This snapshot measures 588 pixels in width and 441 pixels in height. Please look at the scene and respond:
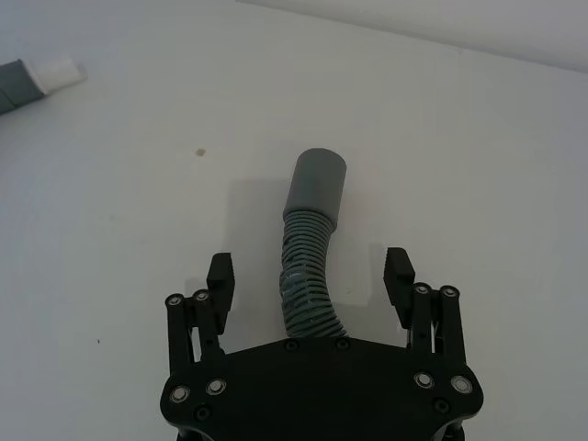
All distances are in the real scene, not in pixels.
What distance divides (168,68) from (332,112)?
12.3 cm

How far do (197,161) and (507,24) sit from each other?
229 millimetres

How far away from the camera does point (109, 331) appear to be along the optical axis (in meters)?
0.16

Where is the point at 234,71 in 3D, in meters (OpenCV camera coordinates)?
(-0.044, -0.106, 0.257)

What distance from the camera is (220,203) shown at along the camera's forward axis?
203mm

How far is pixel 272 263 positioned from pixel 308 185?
4.4 centimetres

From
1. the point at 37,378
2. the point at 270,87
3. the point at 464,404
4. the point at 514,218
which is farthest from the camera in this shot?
the point at 270,87

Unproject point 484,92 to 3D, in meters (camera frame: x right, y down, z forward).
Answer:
(0.123, -0.083, 0.234)

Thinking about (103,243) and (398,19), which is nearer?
(103,243)

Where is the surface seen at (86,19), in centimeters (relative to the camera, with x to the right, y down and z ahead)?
(-16.9, -16.2, 28.8)

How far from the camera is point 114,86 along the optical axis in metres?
0.25

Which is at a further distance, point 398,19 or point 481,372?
point 398,19

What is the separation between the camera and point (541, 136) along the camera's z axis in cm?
21.2

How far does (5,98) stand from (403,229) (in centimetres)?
25.9

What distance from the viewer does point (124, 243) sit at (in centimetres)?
19.0

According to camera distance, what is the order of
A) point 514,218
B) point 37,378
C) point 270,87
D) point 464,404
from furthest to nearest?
1. point 270,87
2. point 514,218
3. point 37,378
4. point 464,404

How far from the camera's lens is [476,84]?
0.24 metres

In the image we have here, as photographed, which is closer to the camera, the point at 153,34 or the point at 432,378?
the point at 432,378

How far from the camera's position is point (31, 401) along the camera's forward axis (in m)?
0.15

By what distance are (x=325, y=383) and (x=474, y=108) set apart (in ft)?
0.65

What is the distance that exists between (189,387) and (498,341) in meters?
0.13

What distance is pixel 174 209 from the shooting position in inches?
7.93

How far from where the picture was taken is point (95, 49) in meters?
0.27
